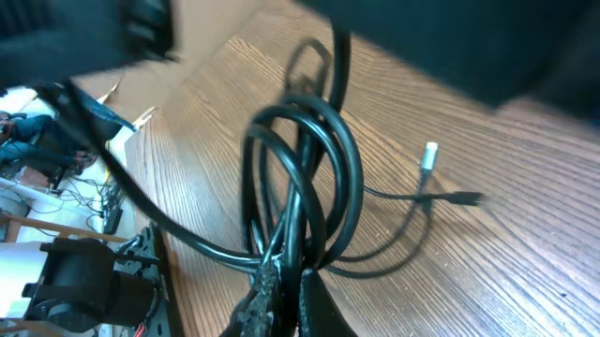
In the photo, does the silver-tipped plug seen at (428,155) appear to the left of the hand? True or false?
False
